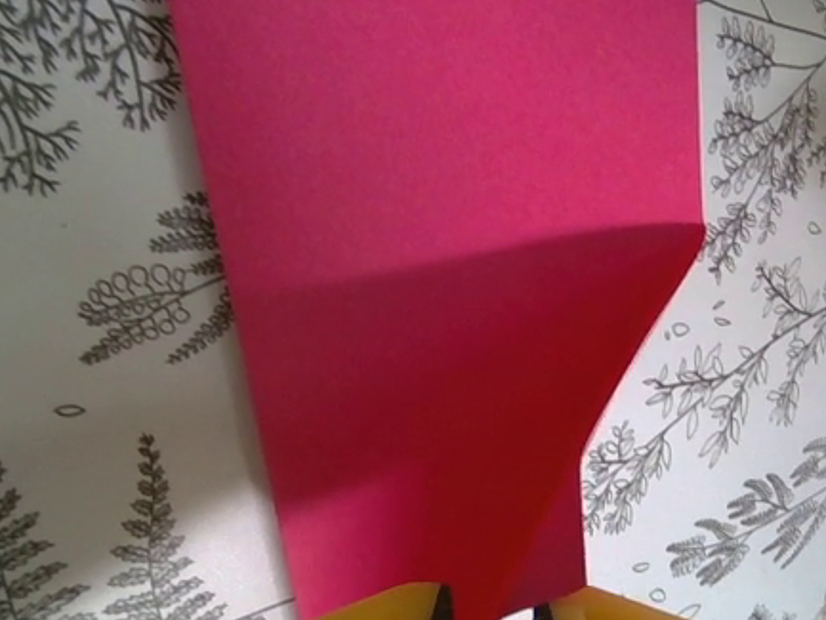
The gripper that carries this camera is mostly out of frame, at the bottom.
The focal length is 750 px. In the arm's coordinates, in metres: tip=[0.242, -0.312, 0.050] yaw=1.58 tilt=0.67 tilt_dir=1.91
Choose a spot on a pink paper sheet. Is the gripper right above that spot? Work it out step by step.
Pink paper sheet: pixel (441, 75)
Going straight down, the gripper lands at: (372, 520)
Offset right in the image: about 0.016 m
Offset up in the image: about 0.068 m
Image right, in the arm's axes = (cos(yaw), sin(yaw)) = (cos(1.58), sin(1.58)) = (-0.009, 1.000)
Image up, in the arm's axes = (-sin(yaw), cos(yaw)) = (-1.000, -0.009)
Move = offset right * image right + offset up * image up = 0.016 * (-0.009, 1.000) + 0.068 * (-1.000, -0.009) = (-0.068, 0.015) m
New position = tip + move = (0.242, -0.312) + (-0.068, 0.015) = (0.174, -0.297) m
Distance to move = sqrt((-0.068)^2 + 0.015^2) = 0.070 m
Lined up (within 0.02 m)? 0.070 >= 0.02, so no
